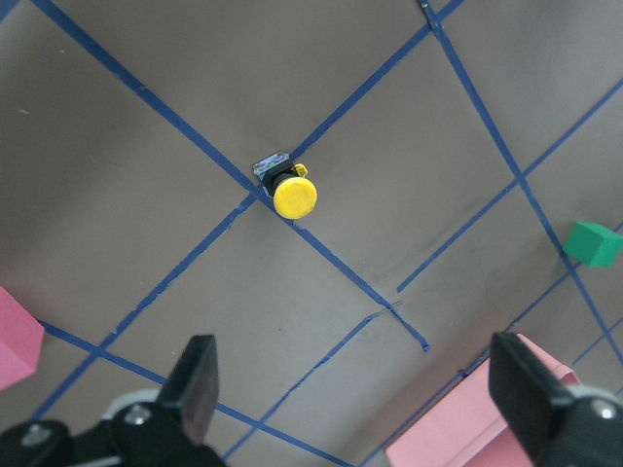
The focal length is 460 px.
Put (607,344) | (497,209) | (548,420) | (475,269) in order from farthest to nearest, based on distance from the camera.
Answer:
(607,344) → (475,269) → (497,209) → (548,420)

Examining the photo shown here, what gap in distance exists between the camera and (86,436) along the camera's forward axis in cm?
10.1

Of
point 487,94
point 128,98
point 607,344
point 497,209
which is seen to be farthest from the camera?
point 607,344

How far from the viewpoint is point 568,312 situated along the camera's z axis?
75.7 cm

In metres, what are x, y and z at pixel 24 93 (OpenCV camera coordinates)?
(-0.224, -0.105, 0.344)

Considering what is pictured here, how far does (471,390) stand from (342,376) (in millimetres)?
230

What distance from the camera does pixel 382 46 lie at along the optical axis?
42.5 cm

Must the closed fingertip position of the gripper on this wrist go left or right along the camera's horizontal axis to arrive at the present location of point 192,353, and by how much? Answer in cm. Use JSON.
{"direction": "left", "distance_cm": 4.8}

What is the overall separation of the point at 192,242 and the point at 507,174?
0.38 m

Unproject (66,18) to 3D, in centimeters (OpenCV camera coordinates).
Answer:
(-18.5, -15.6, 33.1)

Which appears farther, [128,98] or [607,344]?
[607,344]

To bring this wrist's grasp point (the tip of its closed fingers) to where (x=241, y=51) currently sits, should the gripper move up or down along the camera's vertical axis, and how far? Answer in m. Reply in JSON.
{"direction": "up", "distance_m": 0.191}

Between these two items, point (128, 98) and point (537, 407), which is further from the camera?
point (128, 98)

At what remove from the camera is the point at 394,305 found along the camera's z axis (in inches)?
23.60

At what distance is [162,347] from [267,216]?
189 mm

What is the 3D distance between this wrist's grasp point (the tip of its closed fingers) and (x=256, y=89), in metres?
0.30

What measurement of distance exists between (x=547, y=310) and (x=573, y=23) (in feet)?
1.44

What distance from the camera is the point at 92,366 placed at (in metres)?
0.48

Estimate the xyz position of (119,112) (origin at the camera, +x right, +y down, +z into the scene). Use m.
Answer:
(-0.164, -0.098, 0.373)

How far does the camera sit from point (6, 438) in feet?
0.30

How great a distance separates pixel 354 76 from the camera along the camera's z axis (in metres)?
0.43

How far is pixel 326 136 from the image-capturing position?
450 millimetres

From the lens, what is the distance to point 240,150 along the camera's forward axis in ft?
1.40

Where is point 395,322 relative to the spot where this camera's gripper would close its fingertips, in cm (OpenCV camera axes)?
(9.2, 8.4, 45.7)

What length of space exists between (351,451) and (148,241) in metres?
0.49

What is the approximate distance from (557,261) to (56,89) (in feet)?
2.18
